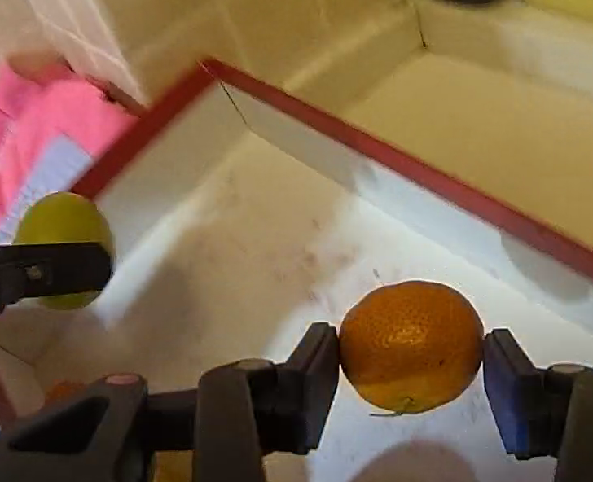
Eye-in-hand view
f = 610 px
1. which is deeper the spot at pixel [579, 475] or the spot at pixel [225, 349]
The spot at pixel [225, 349].
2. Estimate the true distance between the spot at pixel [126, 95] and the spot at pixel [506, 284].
28.6 cm.
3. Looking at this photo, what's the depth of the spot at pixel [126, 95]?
41.0 cm.
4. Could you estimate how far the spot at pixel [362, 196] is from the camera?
33.0 cm.
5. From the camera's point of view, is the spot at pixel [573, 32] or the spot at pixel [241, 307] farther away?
The spot at pixel [573, 32].
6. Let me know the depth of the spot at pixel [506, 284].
27.1 cm.
